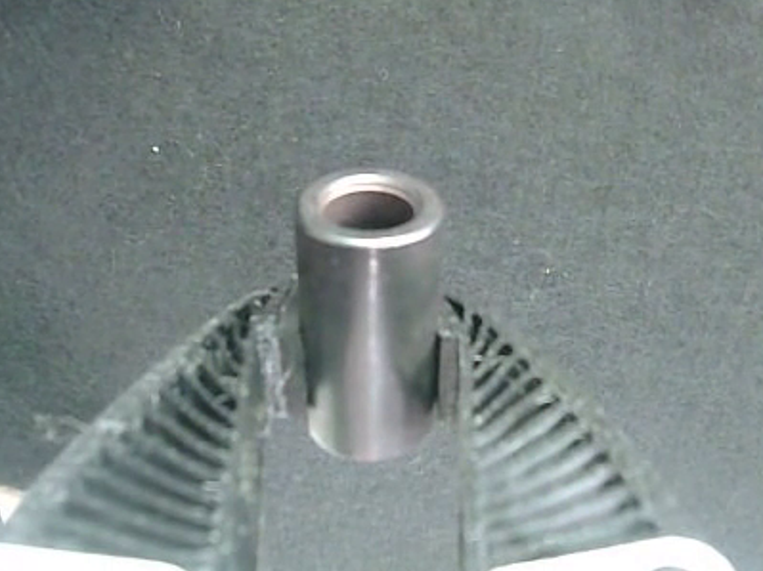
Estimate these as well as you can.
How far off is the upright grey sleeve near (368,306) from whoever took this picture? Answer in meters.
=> That's 0.11 meters.
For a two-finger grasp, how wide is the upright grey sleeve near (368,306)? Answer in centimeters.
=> 2 centimeters or so.
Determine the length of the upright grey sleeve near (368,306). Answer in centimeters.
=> Somewhere around 4 centimeters.
